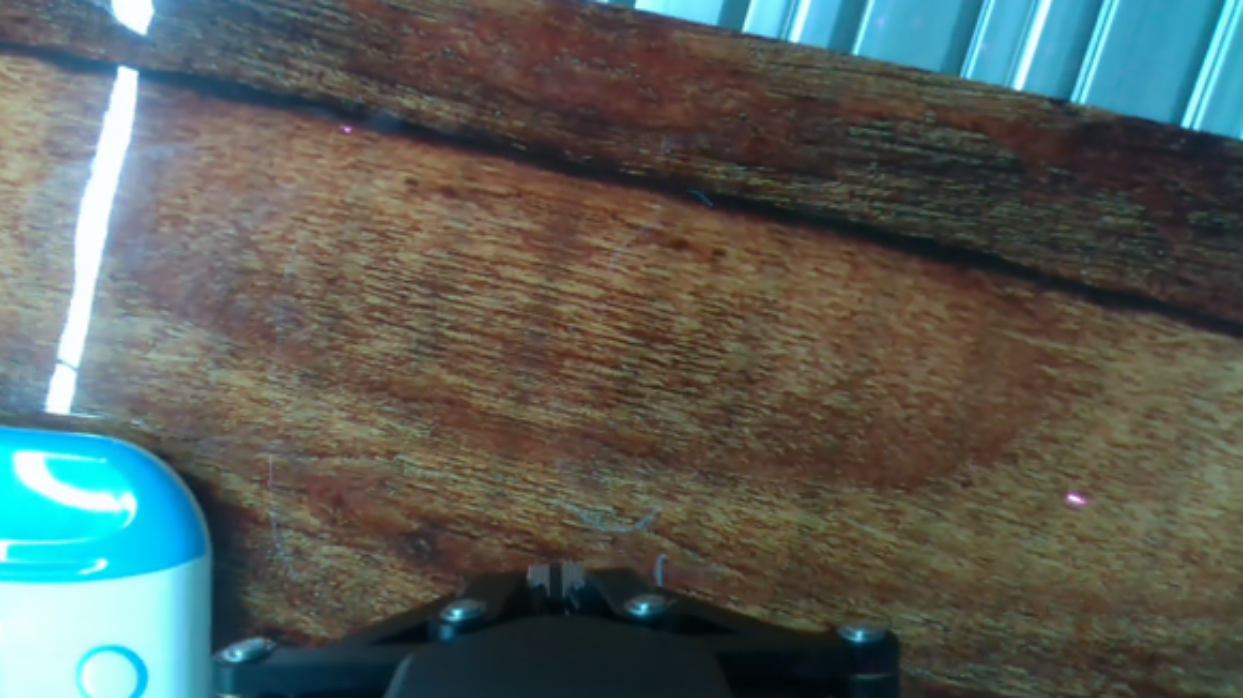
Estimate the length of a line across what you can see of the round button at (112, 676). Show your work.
Actual span ≈ 2.6 cm
Opposite edges: (78, 676), (146, 676)
Apparent span = 146 − 78 = 68 px
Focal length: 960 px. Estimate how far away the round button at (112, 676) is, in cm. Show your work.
Depth = focal length × actual span / apparent span = 960 × 2.6 / 68 = 36.7 cm
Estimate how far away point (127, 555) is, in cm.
36.5
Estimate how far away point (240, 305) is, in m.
0.38
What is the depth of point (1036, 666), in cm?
36.5
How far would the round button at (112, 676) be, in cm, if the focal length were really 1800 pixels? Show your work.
Depth = focal length × actual span / apparent span = 1800 × 2.6 / 68 = 68.8 cm
